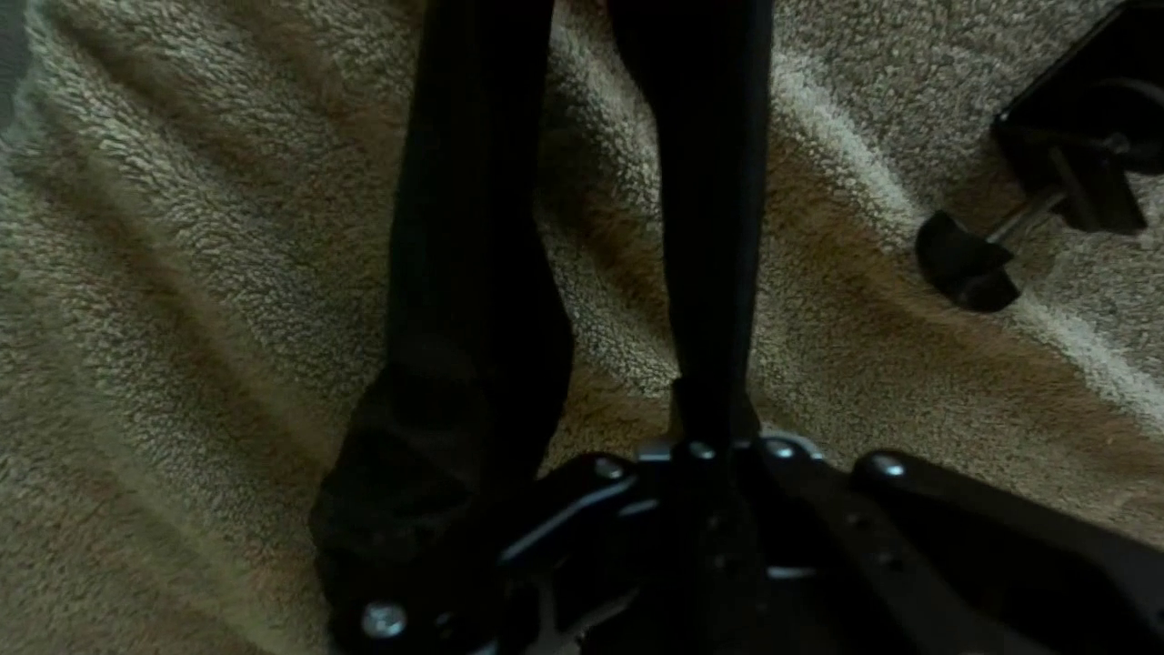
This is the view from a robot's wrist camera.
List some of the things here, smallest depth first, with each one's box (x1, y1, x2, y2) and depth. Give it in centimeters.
- beige towel: [0, 0, 1164, 655], 20.6 cm
- black clamp: [915, 0, 1164, 312], 23.5 cm

